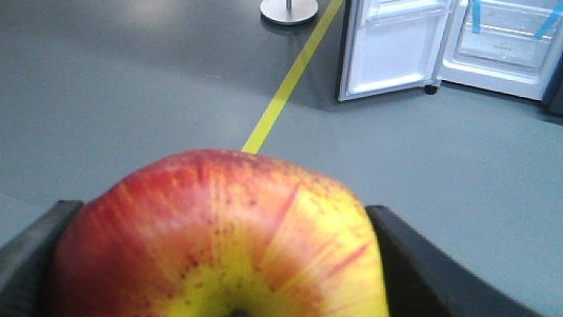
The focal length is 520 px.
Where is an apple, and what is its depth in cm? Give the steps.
Position in the image: (224, 264)
Edge pixels: (51, 264), (380, 264)
Span in the image = 380 - 51 = 329 px
Actual span: about 6.1 cm
Depth = focal length * actual span / span in the image = 520 * 6.1 / 329 = 9.6 cm
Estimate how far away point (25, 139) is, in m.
1.905
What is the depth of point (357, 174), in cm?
168.5
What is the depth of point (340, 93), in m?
1.859
